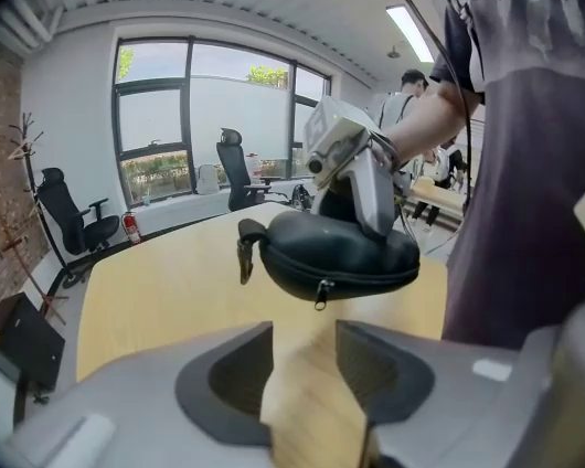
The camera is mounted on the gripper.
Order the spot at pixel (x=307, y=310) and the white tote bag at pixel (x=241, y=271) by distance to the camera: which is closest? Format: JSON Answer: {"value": null}
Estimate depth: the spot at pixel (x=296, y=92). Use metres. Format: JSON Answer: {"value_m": 2.38}
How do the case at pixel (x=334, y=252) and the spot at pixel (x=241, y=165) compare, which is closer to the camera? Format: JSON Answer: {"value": "case at pixel (x=334, y=252)"}
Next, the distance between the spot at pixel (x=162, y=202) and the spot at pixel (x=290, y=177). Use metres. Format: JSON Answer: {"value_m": 2.12}
